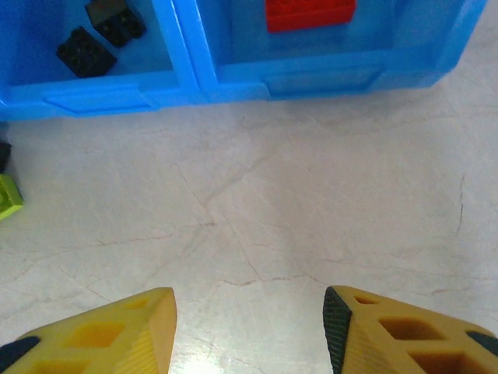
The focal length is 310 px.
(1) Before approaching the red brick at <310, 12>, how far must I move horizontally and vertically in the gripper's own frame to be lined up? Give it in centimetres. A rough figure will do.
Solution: right 4 centimetres and up 9 centimetres
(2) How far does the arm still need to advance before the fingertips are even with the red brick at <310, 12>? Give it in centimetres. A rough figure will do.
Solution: 19 centimetres
